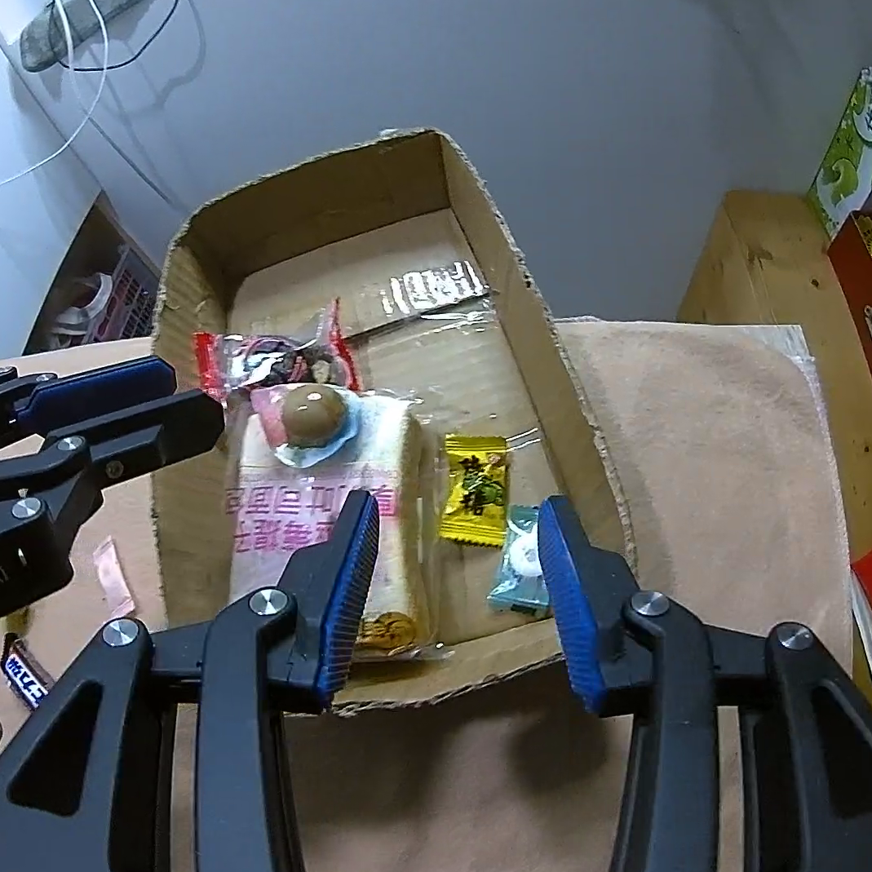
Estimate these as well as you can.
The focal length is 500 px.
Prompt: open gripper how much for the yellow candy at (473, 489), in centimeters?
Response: 2.5 cm

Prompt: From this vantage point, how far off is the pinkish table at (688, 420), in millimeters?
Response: 225 mm

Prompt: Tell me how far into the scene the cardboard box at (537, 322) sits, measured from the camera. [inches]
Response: 7.9 in

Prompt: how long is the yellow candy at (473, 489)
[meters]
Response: 0.046 m

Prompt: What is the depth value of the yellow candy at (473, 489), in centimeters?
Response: 20.8 cm

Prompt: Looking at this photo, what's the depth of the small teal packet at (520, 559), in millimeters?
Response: 197 mm

